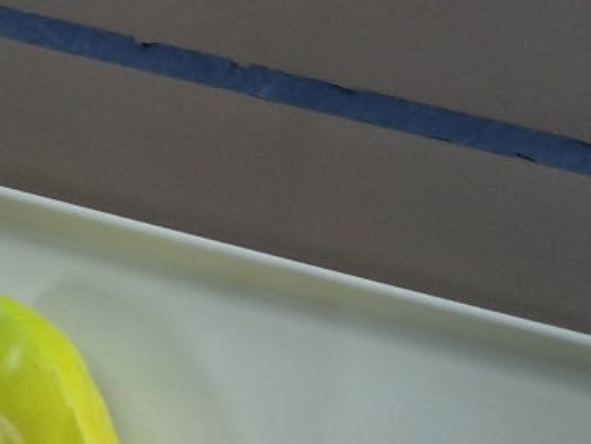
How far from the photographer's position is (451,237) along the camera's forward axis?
22.6 cm

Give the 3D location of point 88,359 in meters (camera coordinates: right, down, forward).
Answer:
(-0.058, 0.039, 0.210)

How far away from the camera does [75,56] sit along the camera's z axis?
0.229 m

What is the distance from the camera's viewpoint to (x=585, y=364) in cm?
21.5

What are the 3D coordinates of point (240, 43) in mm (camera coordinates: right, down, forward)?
(-17, -55, 234)

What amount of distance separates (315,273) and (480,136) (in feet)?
0.217

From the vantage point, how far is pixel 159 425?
0.682 ft

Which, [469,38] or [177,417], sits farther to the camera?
[469,38]

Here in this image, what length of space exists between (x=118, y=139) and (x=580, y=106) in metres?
0.138

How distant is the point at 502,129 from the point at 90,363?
13.8 centimetres

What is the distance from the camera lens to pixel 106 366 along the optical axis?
8.26 inches

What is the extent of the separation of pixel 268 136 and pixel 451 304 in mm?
71

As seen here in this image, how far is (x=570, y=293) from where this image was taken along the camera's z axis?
0.226 metres

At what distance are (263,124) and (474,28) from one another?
0.071 metres

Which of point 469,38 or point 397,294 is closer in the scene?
point 397,294

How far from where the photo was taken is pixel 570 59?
0.240 m

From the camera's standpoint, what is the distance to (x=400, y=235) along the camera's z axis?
0.225 meters

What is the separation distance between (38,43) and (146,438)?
0.124 meters

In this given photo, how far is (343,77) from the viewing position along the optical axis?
0.234 metres

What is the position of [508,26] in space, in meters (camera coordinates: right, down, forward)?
(0.065, -0.060, 0.241)
